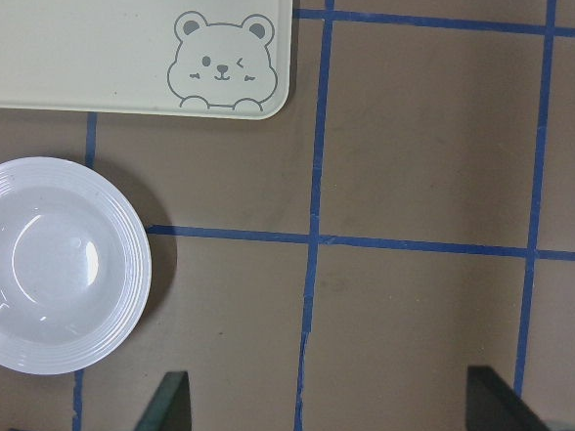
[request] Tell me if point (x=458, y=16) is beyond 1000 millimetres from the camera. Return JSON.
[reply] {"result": false}
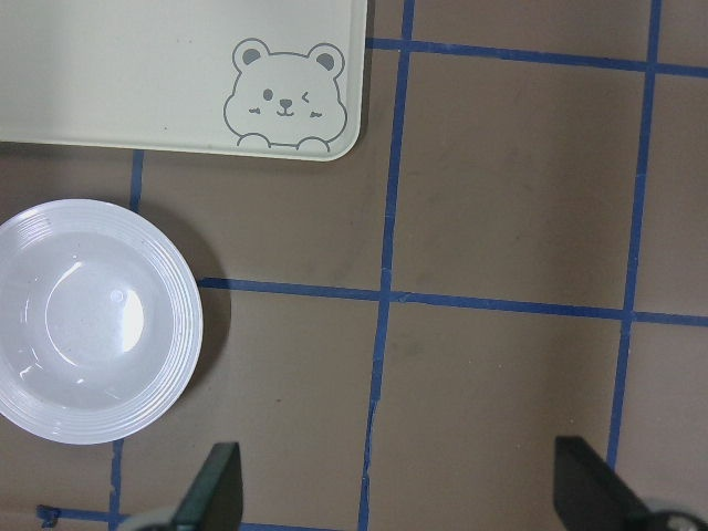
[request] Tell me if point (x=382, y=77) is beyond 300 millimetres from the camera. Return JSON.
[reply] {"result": true}
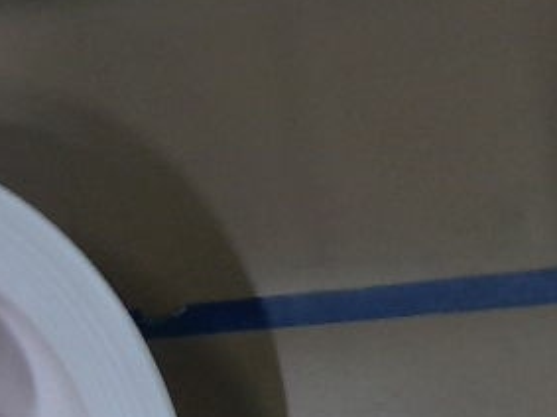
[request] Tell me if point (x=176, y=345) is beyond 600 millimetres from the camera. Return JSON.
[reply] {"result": false}
